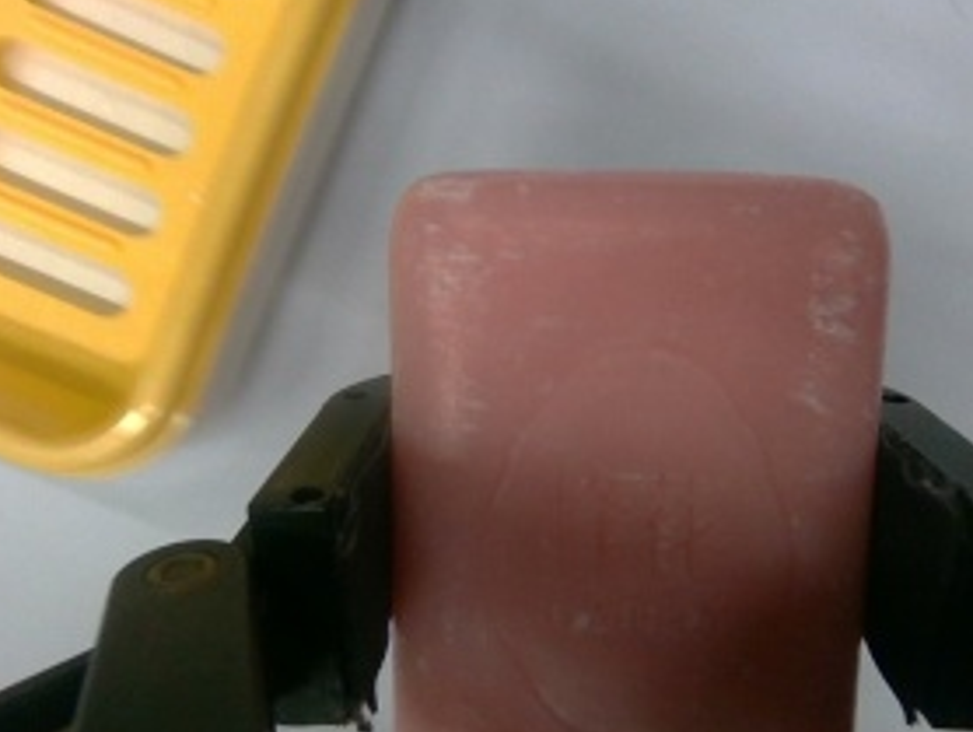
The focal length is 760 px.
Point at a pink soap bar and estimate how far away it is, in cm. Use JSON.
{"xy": [638, 313], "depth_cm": 6.6}
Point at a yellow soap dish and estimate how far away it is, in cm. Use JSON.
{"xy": [68, 127], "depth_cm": 15.2}
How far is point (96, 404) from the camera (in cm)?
14.8
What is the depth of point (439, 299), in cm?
6.7
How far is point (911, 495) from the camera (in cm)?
7.1
